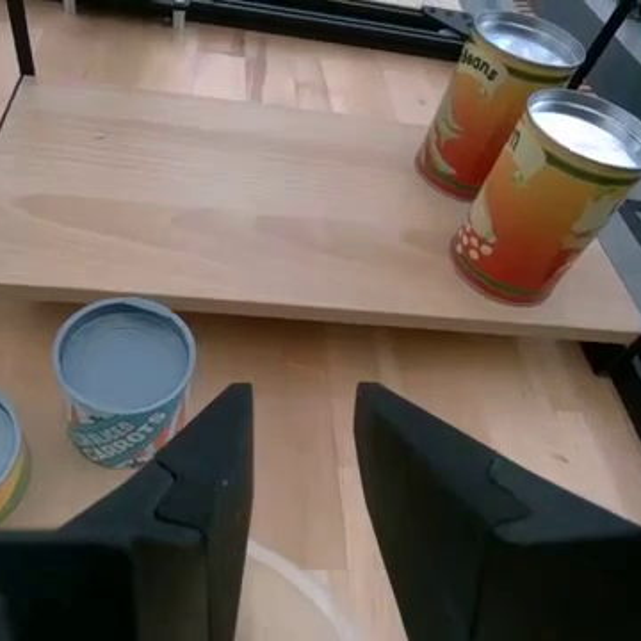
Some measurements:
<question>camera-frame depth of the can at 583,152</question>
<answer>It's 10.6 inches away.</answer>
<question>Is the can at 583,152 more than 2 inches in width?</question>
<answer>Yep</answer>
